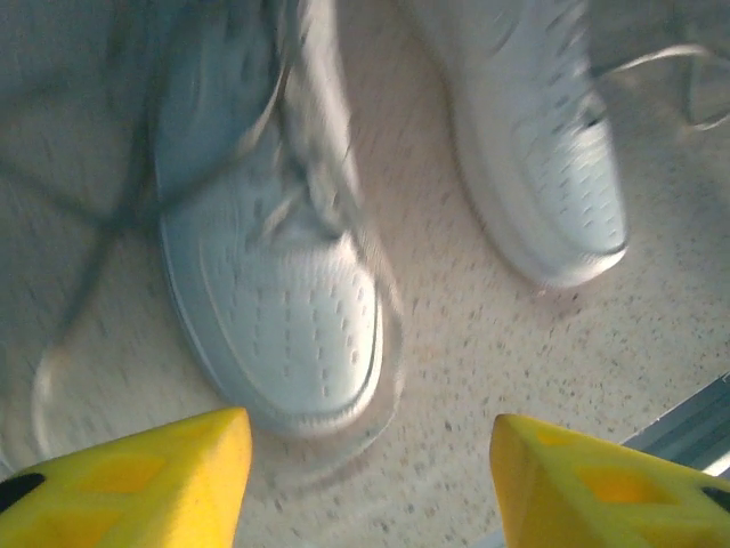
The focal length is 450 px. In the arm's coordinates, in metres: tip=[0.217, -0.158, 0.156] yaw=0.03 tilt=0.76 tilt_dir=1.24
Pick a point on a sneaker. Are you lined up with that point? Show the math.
Sneaker: pixel (530, 122)
Where the gripper would land if it went straight down: (298, 407)
Gap right in the picture ~ 0.115 m
Gap up in the picture ~ 0.144 m
Picture right, in the arm's axes = (cos(yaw), sin(yaw)) = (cos(0.03), sin(0.03)) = (1.000, 0.030)
Picture up, in the arm's axes = (-sin(yaw), cos(yaw)) = (-0.030, 1.000)
Move = gap right * picture right + gap up * picture up = 0.115 * (1.000, 0.030) + 0.144 * (-0.030, 1.000) = (0.111, 0.147) m
Target = tip + move = (0.217, -0.158) + (0.111, 0.147) = (0.328, -0.011) m
Length of the move = sqrt(0.111**2 + 0.147**2) = 0.184 m
Lined up (within 0.02 m)? 0.184 >= 0.02, so no
